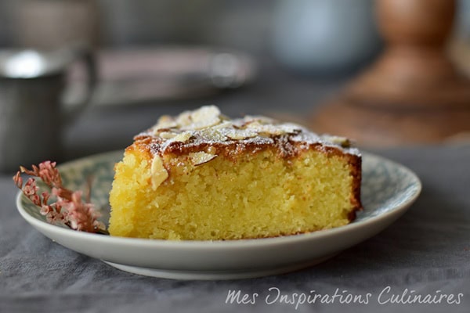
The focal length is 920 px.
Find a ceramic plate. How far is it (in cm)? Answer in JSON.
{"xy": [226, 255], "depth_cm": 33.2}
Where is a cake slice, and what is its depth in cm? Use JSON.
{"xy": [233, 181], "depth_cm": 38.4}
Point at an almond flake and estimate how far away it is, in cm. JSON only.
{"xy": [240, 134], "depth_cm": 39.1}
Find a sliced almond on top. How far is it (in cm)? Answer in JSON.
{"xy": [204, 117], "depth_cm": 42.3}
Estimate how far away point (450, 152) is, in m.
0.515
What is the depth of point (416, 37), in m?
0.564
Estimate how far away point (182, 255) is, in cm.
33.2
